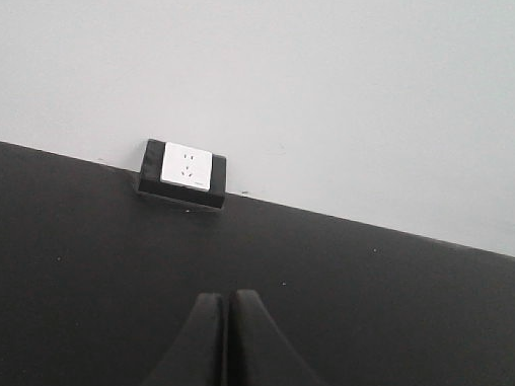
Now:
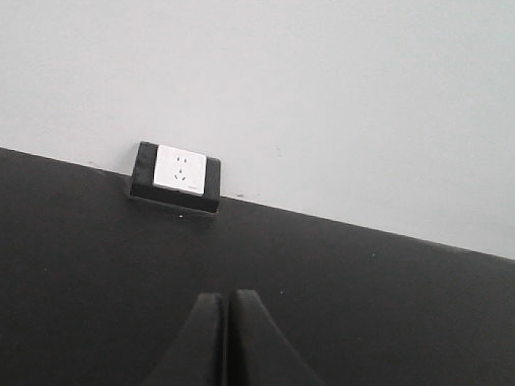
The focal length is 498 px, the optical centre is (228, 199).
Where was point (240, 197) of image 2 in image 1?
[245, 193]
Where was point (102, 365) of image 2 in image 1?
[111, 349]
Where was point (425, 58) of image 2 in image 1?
[427, 58]
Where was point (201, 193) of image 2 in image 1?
[207, 188]
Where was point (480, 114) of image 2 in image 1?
[482, 114]
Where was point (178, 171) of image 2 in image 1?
[185, 168]
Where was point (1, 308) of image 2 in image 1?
[15, 295]
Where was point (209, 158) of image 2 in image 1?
[215, 155]
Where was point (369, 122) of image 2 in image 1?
[372, 120]
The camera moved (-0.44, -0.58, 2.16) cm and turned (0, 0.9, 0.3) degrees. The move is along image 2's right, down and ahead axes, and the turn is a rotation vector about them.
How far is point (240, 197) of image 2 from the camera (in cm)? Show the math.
In image 1: (245, 193)
Lens distortion: small
With the camera's turn undone = (245, 193) rotated by (0, -0.9, -0.3) degrees = (237, 193)
Disparity in y = 193 - 197 = -4 px, too small to triangulate
Depth ~ 93.2 cm
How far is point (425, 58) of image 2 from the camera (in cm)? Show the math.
In image 1: (427, 58)
Lens distortion: small
With the camera's turn undone = (427, 58) rotated by (0, -0.9, -0.3) degrees = (417, 58)
Disparity in x = 417 - 425 = -8 px, too small to triangulate
Depth ~ 86.7 cm
